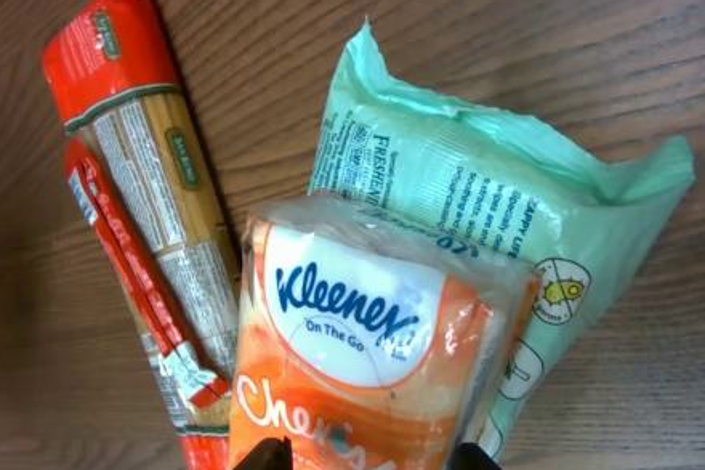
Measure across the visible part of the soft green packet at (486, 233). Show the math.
Physical size ≈ 7.2 cm
Opposite edges: (322, 129), (606, 309)
Size in the image = √((606 − 322)² + (309 − 129)²) = 336 px
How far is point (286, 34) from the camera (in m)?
0.242
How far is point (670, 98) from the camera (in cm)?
17.3
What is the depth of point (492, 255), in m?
0.095
